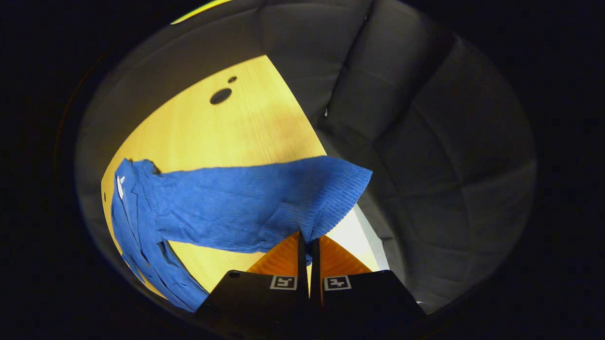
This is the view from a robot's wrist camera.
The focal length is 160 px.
Q: How far off is the surface at [309, 114] from whoever took this picture (inches)?
A: 28.5
Q: As seen in the photo, which lies farther from the camera: the surface at [226, 121] or the surface at [412, 99]?
A: surface at [412, 99]
Q: camera to the surface at [292, 215] distance pls
[inches]
A: 6.6
Q: please estimate depth for the surface at [254, 274]
[inches]
A: 2.4
Q: Identify the one closer to the camera: the surface at [401, 123] or the surface at [335, 247].
A: surface at [335, 247]
